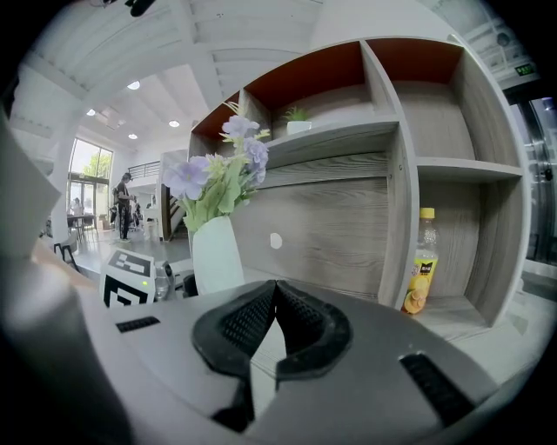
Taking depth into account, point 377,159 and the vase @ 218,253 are 0.346 m apart.
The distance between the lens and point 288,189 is 0.363 m.
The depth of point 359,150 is 0.235 m.
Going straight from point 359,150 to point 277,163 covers 0.202 m.
